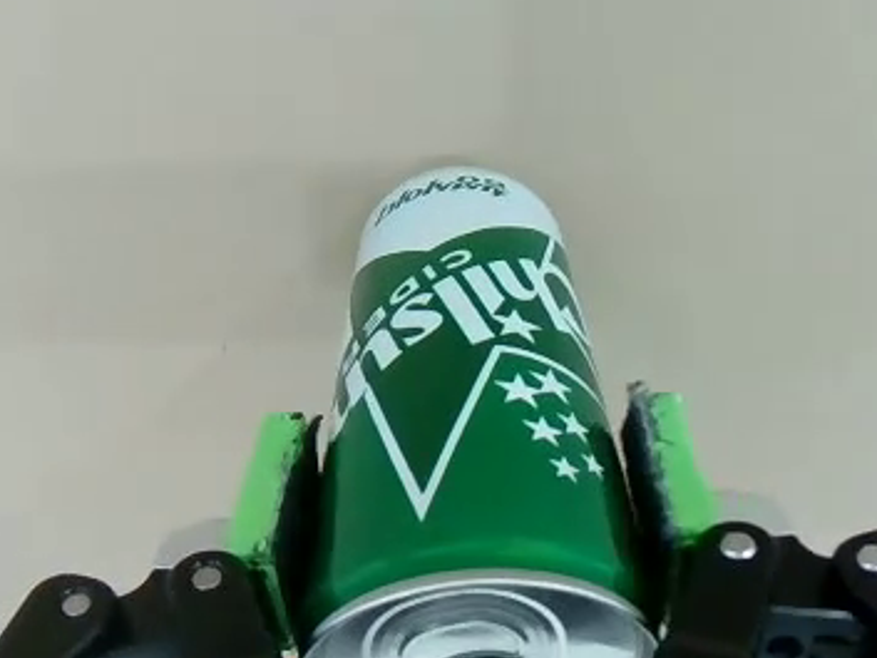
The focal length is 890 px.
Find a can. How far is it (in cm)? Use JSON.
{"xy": [470, 614], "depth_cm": 10.2}
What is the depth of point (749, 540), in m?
0.105
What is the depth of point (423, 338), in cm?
14.2
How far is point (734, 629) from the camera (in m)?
0.090
